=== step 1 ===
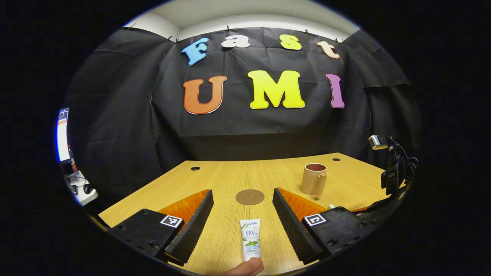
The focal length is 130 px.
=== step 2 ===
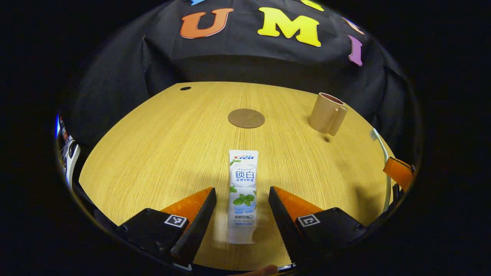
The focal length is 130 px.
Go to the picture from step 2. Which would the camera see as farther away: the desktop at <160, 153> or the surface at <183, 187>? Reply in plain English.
The desktop at <160, 153>, it's more distant.
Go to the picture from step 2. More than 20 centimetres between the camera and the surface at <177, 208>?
no
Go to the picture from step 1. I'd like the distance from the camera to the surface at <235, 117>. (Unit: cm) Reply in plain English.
Roughly 68 centimetres.
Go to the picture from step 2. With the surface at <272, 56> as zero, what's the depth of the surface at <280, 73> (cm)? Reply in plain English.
Approximately 7 centimetres.
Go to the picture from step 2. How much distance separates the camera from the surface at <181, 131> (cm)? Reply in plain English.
Roughly 24 centimetres from the viewpoint.
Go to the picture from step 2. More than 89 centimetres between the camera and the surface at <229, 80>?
no
